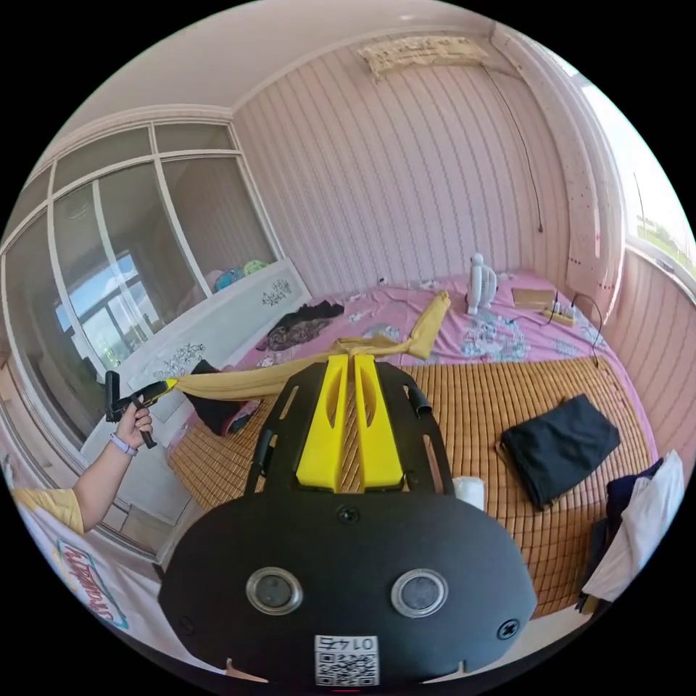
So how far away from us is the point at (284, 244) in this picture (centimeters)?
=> It's 177.2 cm away.
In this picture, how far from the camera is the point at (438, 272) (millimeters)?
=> I'd estimate 1478 mm.
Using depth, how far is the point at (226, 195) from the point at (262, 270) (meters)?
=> Just about 0.879 m.
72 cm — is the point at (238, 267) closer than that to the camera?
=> no
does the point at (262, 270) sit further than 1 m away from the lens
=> yes
